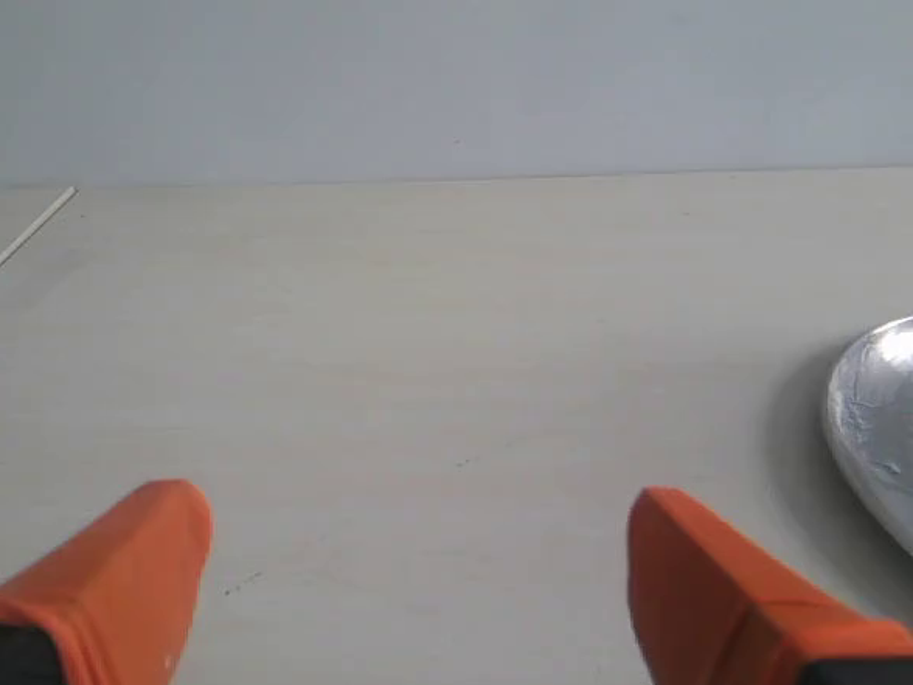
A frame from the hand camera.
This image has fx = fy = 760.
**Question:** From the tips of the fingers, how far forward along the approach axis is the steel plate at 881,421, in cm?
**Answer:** 22.9 cm

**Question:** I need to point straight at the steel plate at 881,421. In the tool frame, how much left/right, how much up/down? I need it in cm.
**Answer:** 22.0 cm to the right; 9.4 cm down

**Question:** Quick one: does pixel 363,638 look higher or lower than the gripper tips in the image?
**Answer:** lower

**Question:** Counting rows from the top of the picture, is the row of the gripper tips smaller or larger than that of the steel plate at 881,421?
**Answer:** larger

